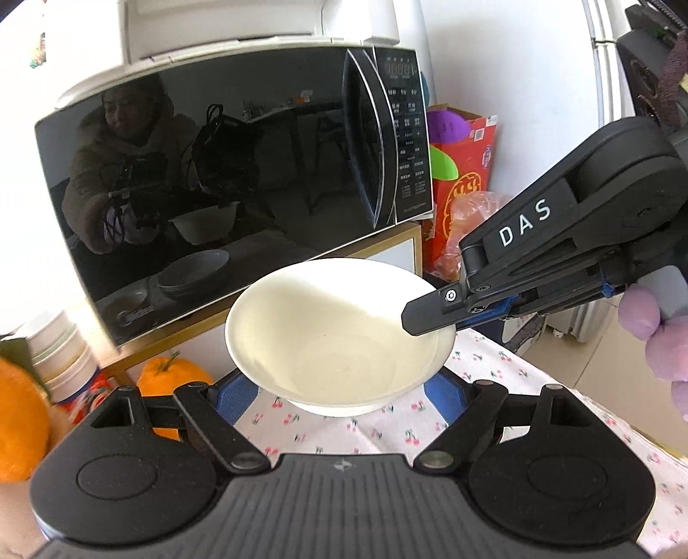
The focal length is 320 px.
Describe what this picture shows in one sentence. A cream bowl sits between the blue-padded jaws of a black gripper, with a second gripper marked DAS at its rim, in front of a black microwave and a cherry-print cloth.
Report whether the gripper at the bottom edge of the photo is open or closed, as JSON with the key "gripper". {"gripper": "open"}
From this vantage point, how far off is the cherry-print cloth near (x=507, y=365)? Along the camera's viewing axis, the cherry-print cloth near (x=507, y=365) is 33.4 cm out.
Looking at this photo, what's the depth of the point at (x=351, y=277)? Seen from the camera, the point at (x=351, y=277) lies at a depth of 20.3 cm.
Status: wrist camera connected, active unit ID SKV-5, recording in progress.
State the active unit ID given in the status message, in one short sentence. The active unit ID is SKV-5.
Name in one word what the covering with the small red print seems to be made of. Fabric
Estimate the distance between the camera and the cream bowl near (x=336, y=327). The cream bowl near (x=336, y=327) has a depth from the camera of 19.4 cm.
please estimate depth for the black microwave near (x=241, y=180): The distance from the camera to the black microwave near (x=241, y=180) comes out to 30.8 cm.
